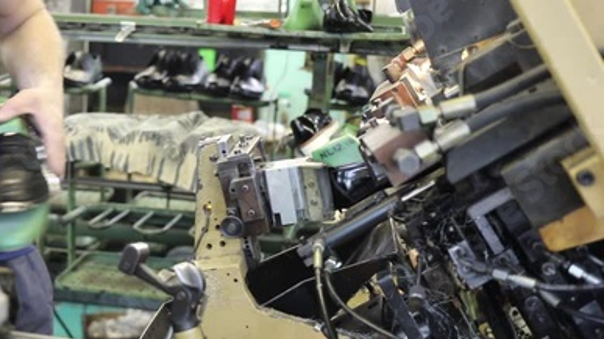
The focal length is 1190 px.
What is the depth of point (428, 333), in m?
2.51
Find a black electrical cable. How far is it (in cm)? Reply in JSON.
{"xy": [514, 108], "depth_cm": 204.5}
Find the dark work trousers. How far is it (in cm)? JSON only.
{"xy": [31, 292], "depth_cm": 235.1}
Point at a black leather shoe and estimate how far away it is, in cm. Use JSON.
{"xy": [10, 174], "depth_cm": 195.6}
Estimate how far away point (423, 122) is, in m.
2.02
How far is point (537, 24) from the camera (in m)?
1.98
